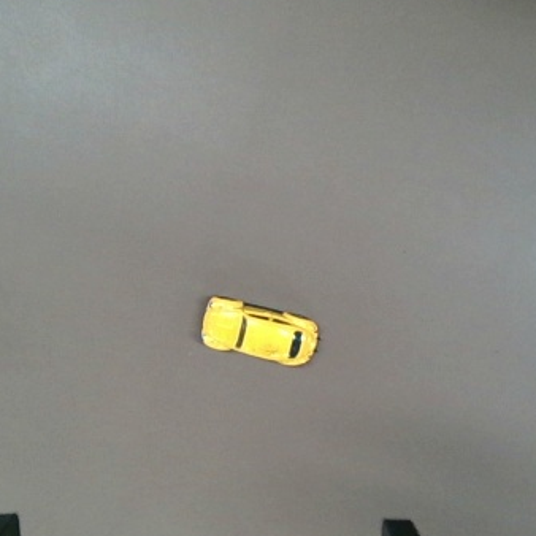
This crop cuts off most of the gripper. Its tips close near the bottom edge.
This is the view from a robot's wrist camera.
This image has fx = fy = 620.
**Question:** How far ahead, along the approach direction, is the yellow beetle car from the gripper fingers (mm)? A rough figure will do. Return JSON.
**Answer:** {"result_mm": 388}

**Question:** Left or right of the gripper: the yellow beetle car? Return JSON.
**Answer:** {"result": "right"}

